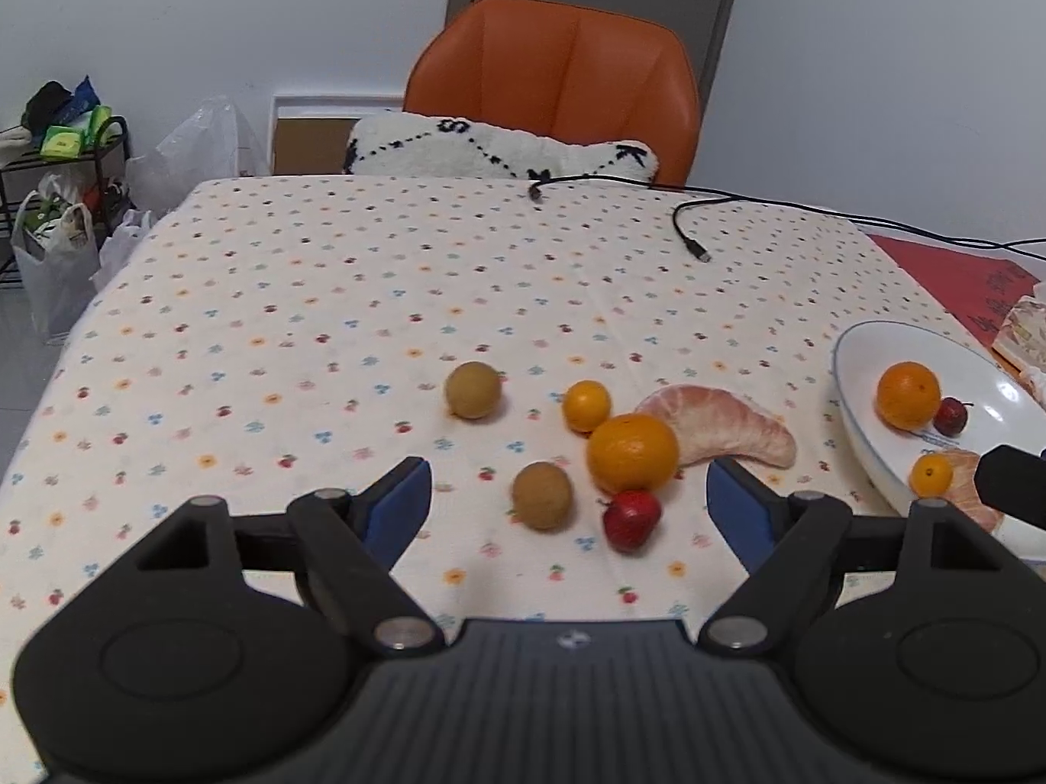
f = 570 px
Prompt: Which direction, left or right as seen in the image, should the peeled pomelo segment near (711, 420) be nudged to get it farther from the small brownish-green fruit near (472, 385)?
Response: right

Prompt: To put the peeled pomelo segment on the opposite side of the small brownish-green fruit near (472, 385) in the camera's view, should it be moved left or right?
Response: left

